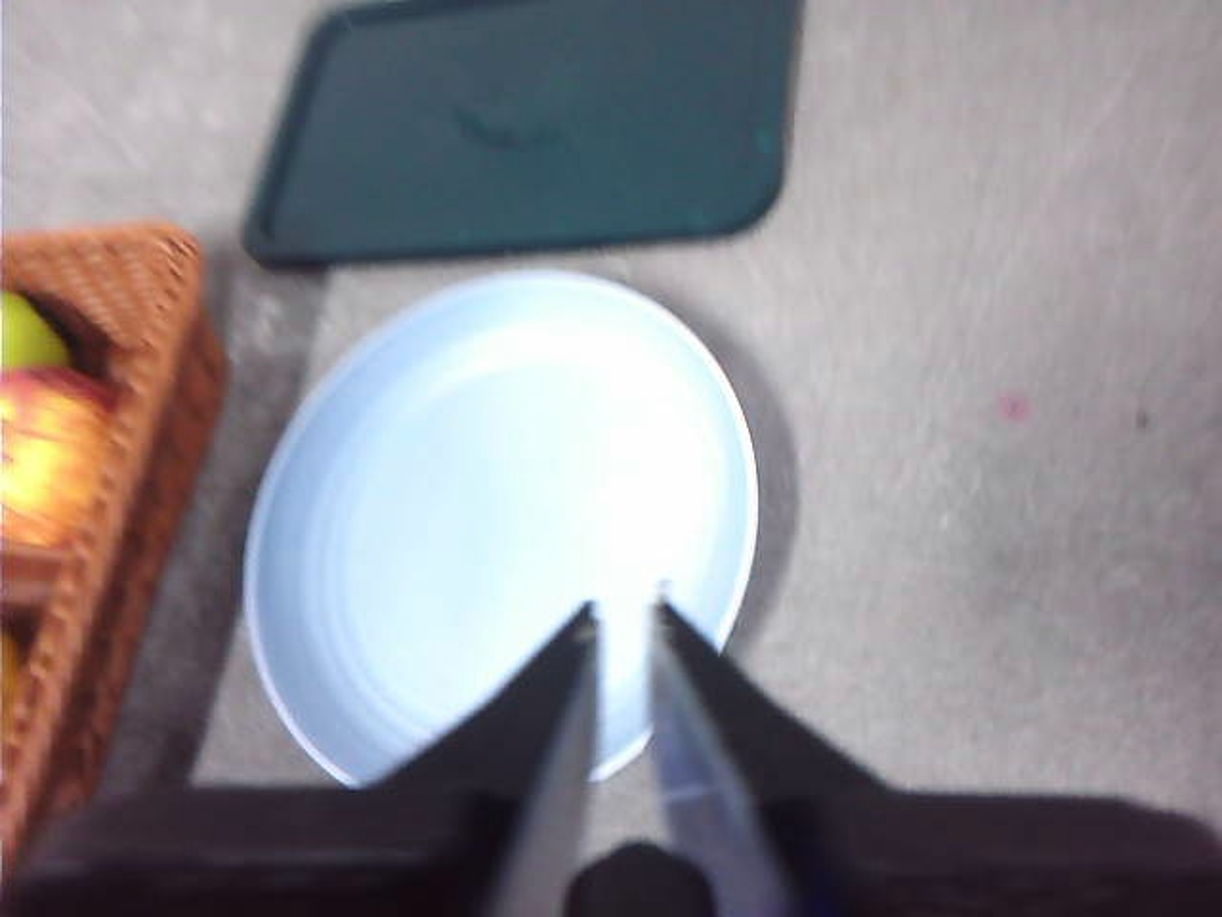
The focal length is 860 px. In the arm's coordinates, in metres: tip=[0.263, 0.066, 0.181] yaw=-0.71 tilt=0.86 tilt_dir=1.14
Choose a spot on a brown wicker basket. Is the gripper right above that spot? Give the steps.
Brown wicker basket: at (125, 285)
Going straight down, the gripper lands at: (791, 774)
Error right in the image ≈ -0.276 m
Error up in the image ≈ 0.208 m
Image right, in the arm's axes = (cos(yaw), sin(yaw)) = (cos(-0.71), sin(-0.71)) = (0.758, -0.652)
Image up, in the arm's axes = (-sin(yaw), cos(yaw)) = (0.652, 0.758)
Move = error right × image right + error up × image up = -0.276 × (0.758, -0.652) + 0.208 × (0.652, 0.758) = (-0.074, 0.338) m
New position = tip + move = (0.263, 0.066) + (-0.074, 0.338) = (0.189, 0.404) m
Distance to move = √((-0.074)² + 0.338²) = 0.346 m
Lined up (within 0.02 m)? 0.346 ≥ 0.02, so no
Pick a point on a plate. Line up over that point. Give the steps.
Plate: at (527, 449)
Going straight down, the gripper lands at: (791, 774)
Error right in the image ≈ -0.095 m
Error up in the image ≈ 0.123 m
Image right, in the arm's axes = (cos(yaw), sin(yaw)) = (cos(-0.71), sin(-0.71)) = (0.758, -0.652)
Image up, in the arm's axes = (-sin(yaw), cos(yaw)) = (0.652, 0.758)
Move = error right × image right + error up × image up = -0.095 × (0.758, -0.652) + 0.123 × (0.652, 0.758) = (0.008, 0.155) m
New position = tip + move = (0.263, 0.066) + (0.008, 0.155) = (0.271, 0.221) m
Distance to move = √(0.008² + 0.155²) = 0.155 m
Lined up before moving (within 0.02 m)? 0.155 ≥ 0.02, so no
